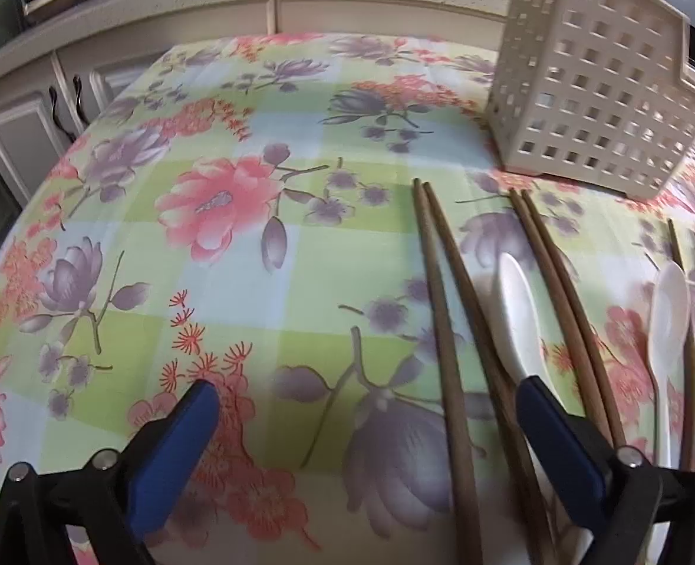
- Would you say the point at (591, 170) or the point at (252, 373) is farther from the camera?
- It's the point at (591, 170).
- Report the depth value at the point at (572, 289).
- The depth is 15.8 centimeters.
- The point at (501, 162) farther than the point at (571, 32) by?
- The point at (501, 162) is farther by 9.6 centimeters.
- The point at (262, 39) is how far from the camera?
- The point at (262, 39) sits about 36.0 centimeters away.
